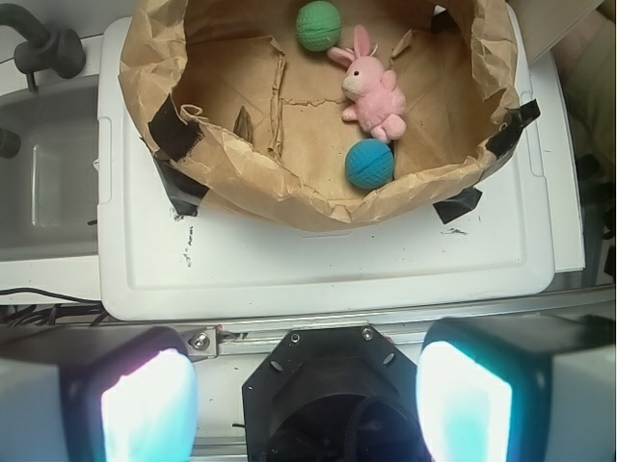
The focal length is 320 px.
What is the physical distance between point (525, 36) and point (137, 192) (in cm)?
39.5

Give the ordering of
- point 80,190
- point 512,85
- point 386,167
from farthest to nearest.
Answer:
point 80,190 → point 386,167 → point 512,85

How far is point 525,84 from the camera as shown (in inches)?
10.90

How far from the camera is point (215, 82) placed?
28.8cm

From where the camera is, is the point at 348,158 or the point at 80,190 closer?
the point at 348,158

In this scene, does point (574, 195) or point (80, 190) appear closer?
point (574, 195)

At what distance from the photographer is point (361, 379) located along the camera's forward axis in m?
0.217

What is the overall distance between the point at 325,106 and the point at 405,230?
0.134 meters

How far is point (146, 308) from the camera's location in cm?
28.0

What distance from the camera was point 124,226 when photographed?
0.285m

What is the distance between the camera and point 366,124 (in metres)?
0.269

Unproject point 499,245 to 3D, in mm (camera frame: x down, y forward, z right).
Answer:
(9, 272, 182)

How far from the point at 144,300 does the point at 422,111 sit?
1.003 ft

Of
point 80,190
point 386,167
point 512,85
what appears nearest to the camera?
point 512,85

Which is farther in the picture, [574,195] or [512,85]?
[574,195]

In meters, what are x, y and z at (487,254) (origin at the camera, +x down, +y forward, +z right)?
(0.017, 0.272, 0.170)

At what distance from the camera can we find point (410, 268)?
0.902 ft

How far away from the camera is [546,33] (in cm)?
24.8

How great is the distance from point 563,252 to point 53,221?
53.4cm

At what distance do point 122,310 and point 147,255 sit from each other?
0.054m

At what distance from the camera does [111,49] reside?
29.6cm

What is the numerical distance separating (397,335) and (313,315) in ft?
0.245

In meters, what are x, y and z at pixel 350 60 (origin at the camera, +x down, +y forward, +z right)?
(-0.154, 0.274, 0.050)
